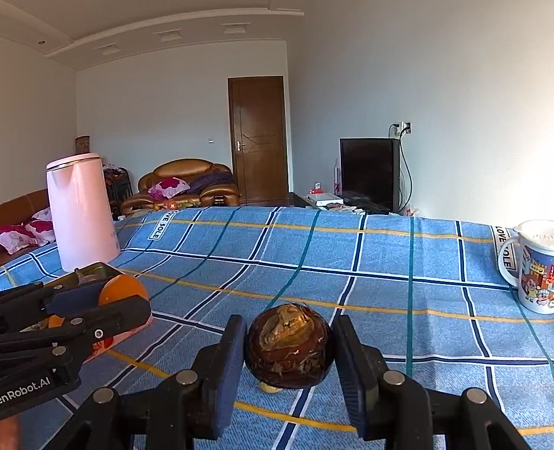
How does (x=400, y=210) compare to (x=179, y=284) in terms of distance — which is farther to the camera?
(x=400, y=210)

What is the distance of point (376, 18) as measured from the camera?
62.51 inches

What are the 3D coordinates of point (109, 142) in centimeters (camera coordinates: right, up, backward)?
(-265.8, 136.9, -384.4)

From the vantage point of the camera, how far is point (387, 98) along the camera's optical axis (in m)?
1.720

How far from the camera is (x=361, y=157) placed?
1867 mm

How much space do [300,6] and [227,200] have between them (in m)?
2.768

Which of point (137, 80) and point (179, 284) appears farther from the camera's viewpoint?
point (137, 80)

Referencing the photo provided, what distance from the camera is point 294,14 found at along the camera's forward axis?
308.3 centimetres

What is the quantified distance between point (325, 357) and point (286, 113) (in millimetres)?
4715

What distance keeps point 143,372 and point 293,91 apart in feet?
14.514

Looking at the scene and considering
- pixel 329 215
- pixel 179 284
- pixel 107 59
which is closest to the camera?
pixel 179 284

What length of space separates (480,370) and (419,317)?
0.097m

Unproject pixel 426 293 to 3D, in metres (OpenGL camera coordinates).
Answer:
(0.185, -0.082, -0.310)

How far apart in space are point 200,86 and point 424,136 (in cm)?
365.4

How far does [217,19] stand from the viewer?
3.051 metres

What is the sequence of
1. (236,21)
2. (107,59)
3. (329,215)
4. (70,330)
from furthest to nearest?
(107,59)
(236,21)
(329,215)
(70,330)

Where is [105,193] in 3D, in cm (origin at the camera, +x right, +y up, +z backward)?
(-34.3, 7.0, -49.7)

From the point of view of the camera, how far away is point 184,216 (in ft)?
1.831

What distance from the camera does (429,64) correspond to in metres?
1.227

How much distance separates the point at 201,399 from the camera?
0.223 ft

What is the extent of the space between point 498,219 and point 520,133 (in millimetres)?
400

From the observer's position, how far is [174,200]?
3206 mm

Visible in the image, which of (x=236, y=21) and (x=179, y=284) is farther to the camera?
(x=236, y=21)
